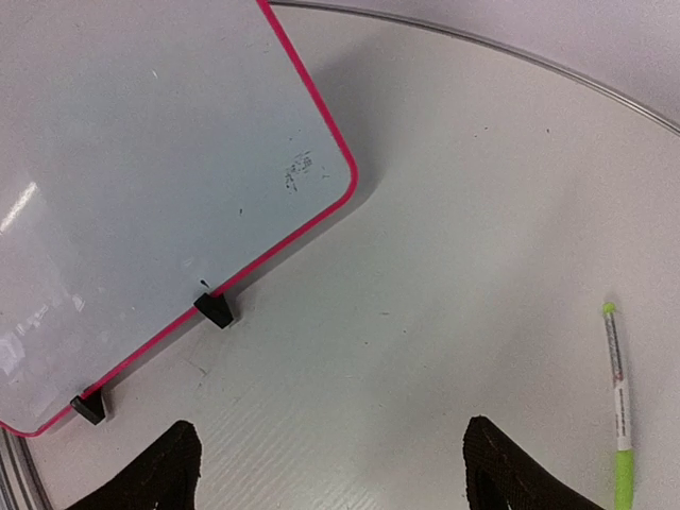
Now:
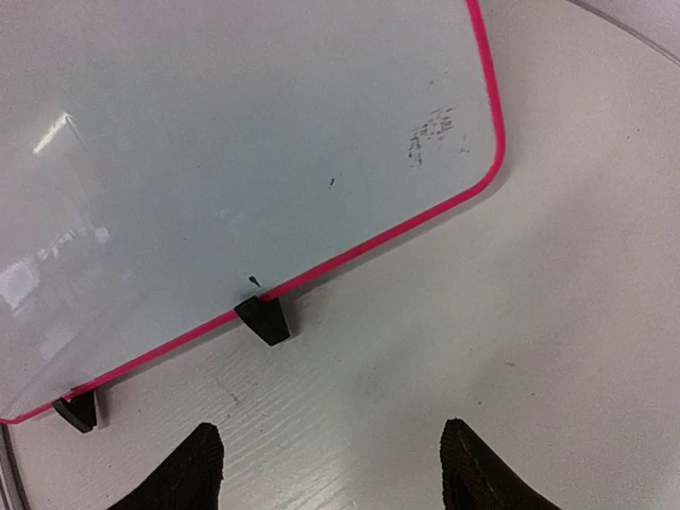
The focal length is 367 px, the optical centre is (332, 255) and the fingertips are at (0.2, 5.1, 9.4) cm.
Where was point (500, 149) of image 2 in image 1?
[354, 170]
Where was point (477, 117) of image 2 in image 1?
[328, 153]
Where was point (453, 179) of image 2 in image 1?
[322, 196]
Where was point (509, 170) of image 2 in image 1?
[375, 179]
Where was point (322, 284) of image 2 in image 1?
[251, 282]
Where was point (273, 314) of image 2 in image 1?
[221, 305]
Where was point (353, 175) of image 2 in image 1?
[253, 205]
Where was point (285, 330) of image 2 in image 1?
[230, 316]
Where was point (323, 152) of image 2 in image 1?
[230, 195]
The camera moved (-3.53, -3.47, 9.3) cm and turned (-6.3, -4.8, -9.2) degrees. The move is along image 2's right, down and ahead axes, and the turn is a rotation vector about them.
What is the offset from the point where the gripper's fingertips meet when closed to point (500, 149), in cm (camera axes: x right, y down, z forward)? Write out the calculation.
In image 1: (354, 170)
Lens distortion: too large to triangulate
Depth: about 17.1 cm
Right of the camera: about 8.8 cm
Down from the camera: about -5.5 cm
Offset = (right, down, depth) - fingertips = (8.8, -5.5, 17.1) - (0.2, 5.1, 9.4) = (8.6, -10.6, 7.7) cm
Between the fingers? no
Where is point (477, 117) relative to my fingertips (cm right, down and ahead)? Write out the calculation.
In image 1: (328, 153)
Lens distortion: too large to triangulate
Depth: about 15.4 cm
Right of the camera: about 6.8 cm
Down from the camera: about -6.5 cm
Offset = (right, down, depth) - fingertips = (6.8, -6.5, 15.4) - (0.2, 5.1, 9.4) = (6.6, -11.6, 6.0) cm
Between the fingers? no
